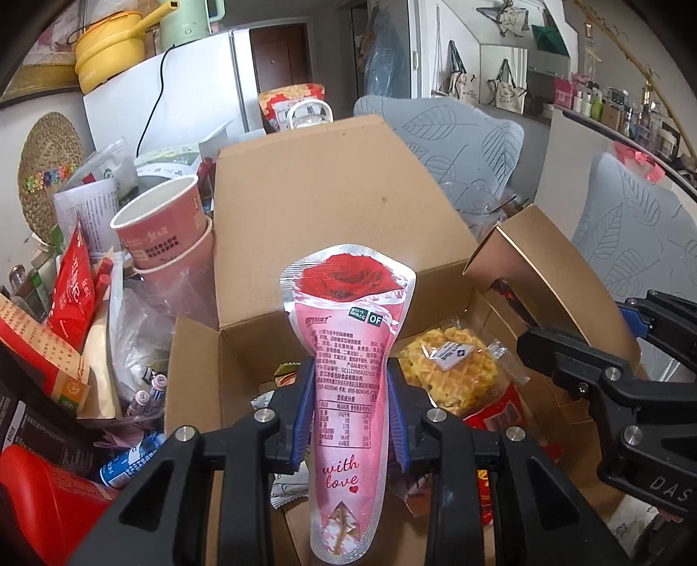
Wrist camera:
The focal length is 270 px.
distance camera to point x=547, y=384 (mm): 166
spatial distance point x=164, y=361 to point x=463, y=244 (mm): 259
depth reading for point x=348, y=508 (mm): 85
